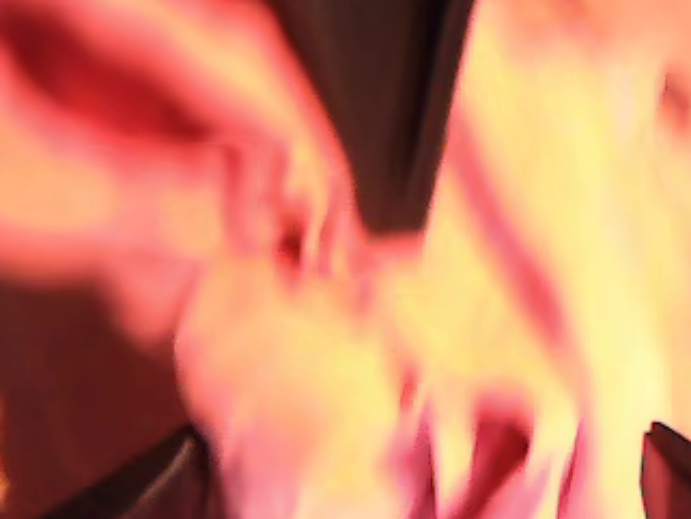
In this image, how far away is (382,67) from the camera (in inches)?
5.62

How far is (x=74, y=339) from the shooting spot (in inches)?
9.30

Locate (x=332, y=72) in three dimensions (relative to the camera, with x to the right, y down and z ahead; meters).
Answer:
(-0.002, -0.027, 0.140)

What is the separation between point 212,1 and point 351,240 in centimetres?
4.0

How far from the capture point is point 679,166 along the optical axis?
1.133ft

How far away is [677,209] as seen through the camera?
0.33m

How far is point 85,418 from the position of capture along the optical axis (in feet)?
0.75

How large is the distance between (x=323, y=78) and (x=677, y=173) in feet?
0.77

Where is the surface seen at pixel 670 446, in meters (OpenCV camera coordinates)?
(0.041, 0.024, 0.122)

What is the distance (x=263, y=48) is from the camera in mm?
141

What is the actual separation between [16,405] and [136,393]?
0.03m

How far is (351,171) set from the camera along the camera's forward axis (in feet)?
0.48

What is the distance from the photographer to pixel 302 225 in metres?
0.14

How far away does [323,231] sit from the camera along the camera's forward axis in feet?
0.48

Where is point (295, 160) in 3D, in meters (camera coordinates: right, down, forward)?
(-0.007, -0.015, 0.143)
